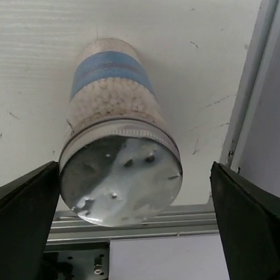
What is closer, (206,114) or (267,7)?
(267,7)

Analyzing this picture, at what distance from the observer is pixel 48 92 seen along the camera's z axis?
26.1 cm

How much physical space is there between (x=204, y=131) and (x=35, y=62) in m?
0.175

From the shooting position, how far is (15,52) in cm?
23.8

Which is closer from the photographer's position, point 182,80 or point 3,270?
point 3,270

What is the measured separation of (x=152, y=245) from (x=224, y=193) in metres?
0.303

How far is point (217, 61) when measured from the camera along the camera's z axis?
263 millimetres

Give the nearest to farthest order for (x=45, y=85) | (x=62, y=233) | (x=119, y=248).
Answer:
(x=45, y=85) < (x=62, y=233) < (x=119, y=248)

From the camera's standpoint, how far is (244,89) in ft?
0.942

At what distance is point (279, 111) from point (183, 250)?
9.17 inches

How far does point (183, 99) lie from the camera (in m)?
0.282

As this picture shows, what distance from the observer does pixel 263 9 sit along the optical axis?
24.5 cm

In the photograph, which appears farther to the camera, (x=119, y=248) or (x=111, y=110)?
(x=119, y=248)

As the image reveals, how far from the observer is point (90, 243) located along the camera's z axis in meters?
0.385

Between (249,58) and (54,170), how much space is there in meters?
0.214

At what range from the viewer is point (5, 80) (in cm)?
25.0

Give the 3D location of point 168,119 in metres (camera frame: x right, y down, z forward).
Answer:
(0.028, -0.021, 0.291)

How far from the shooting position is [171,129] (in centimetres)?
29.8

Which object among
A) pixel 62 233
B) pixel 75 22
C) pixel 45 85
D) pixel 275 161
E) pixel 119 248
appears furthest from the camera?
pixel 119 248

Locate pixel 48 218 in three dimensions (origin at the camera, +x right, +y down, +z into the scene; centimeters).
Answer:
(-4.0, 3.5, 12.9)

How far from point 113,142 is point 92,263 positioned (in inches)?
12.86

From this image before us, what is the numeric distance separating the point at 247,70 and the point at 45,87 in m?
0.188

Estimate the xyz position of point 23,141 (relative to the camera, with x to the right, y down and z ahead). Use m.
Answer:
(-0.113, 0.001, 0.285)
